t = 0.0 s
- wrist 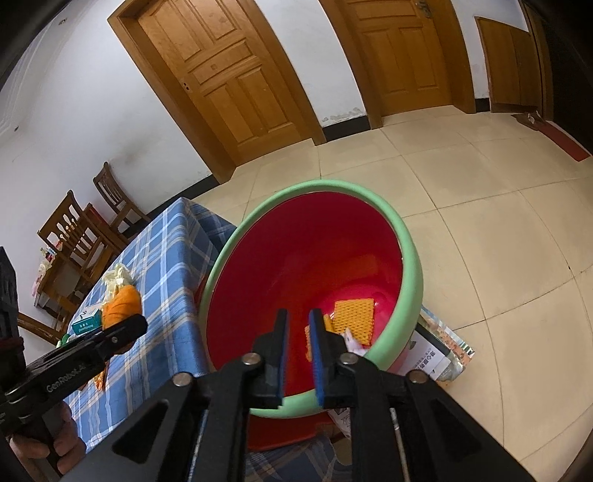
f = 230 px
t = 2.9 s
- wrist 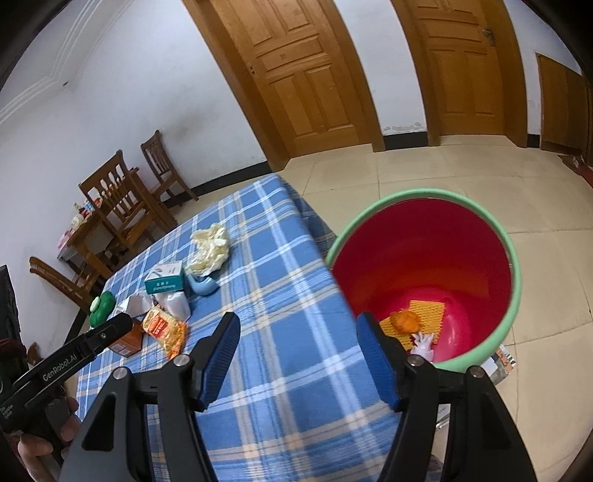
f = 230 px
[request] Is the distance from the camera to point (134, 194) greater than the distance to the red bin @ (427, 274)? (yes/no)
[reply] Yes
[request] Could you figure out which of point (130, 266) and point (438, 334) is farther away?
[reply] point (130, 266)
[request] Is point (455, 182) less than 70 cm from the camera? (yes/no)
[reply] No
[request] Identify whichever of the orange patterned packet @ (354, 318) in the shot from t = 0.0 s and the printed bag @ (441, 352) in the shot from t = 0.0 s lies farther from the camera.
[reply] orange patterned packet
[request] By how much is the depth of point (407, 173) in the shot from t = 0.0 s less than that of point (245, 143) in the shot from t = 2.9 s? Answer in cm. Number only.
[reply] 76
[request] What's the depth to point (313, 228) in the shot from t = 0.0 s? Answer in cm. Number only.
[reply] 31
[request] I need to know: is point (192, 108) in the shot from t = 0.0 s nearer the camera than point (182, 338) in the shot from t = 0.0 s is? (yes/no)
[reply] No
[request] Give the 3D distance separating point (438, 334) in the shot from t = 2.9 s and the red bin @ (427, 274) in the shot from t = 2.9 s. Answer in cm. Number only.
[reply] 12
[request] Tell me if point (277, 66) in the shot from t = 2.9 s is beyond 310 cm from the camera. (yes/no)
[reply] No
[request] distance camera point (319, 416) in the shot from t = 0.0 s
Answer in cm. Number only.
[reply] 31
